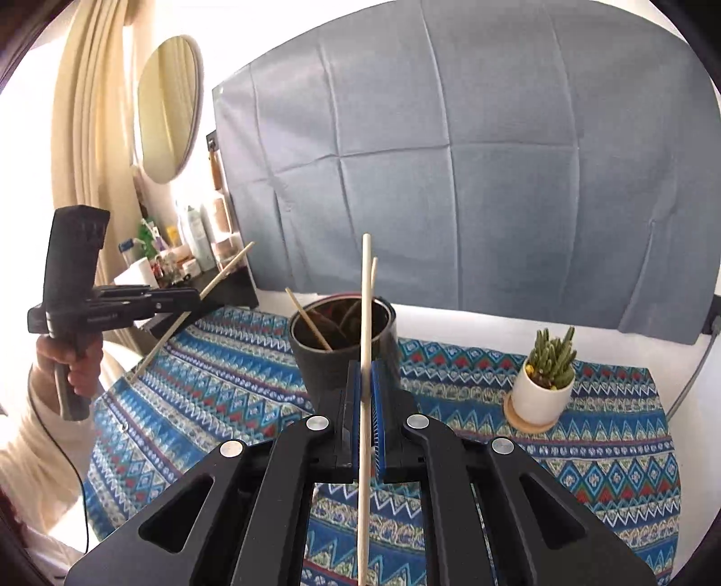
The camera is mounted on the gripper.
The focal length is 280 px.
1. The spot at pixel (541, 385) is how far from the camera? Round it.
10 inches
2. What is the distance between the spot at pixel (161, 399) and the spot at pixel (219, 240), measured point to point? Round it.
20 inches
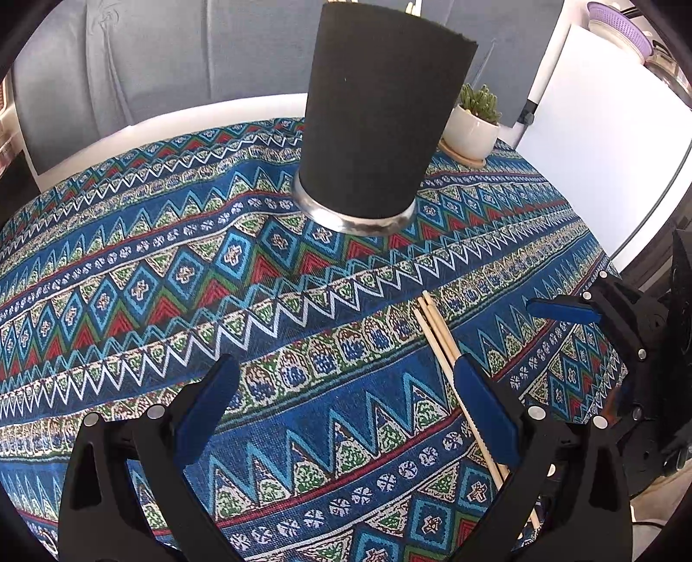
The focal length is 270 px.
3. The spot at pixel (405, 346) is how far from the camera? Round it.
6 inches
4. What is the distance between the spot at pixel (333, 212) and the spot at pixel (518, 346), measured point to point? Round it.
7 inches
